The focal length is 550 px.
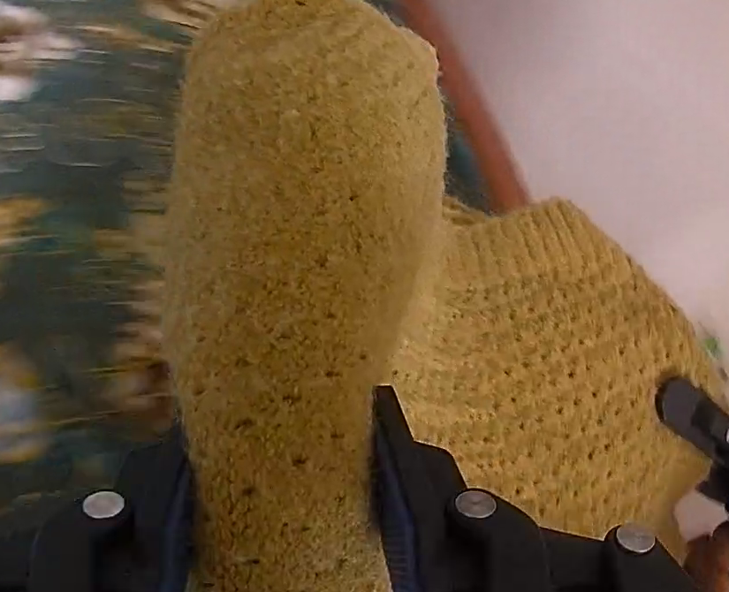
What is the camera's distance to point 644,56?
174.4 cm

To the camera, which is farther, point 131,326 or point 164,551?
point 131,326

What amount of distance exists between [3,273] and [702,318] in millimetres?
1925

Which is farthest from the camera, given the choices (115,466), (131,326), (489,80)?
(489,80)

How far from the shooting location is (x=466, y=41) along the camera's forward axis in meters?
2.394

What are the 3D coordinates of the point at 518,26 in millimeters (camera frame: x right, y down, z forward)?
(735, -1189, 2170)

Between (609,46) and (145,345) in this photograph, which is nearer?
(145,345)

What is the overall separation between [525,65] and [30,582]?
2.470 meters

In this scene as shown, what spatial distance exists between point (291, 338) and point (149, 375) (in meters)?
0.333

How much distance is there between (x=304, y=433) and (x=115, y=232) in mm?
397

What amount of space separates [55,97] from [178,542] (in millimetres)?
513

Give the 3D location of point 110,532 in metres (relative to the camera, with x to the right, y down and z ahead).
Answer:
(-0.037, 0.037, 0.070)

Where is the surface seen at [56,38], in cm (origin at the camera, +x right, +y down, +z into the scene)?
(-33.0, -28.2, 47.4)

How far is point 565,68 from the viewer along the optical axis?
6.593 ft

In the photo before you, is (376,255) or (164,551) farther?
(376,255)

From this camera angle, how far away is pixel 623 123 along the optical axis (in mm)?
1841

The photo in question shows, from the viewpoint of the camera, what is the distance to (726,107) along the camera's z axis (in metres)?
1.513

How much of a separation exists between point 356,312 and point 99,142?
451 millimetres

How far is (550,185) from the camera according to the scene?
210.0cm

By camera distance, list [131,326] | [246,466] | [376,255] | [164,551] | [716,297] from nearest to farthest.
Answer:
[164,551]
[246,466]
[376,255]
[131,326]
[716,297]

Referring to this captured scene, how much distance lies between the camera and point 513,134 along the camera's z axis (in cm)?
222.2

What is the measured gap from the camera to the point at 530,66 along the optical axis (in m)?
2.144

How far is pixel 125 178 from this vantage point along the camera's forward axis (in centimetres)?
46.0
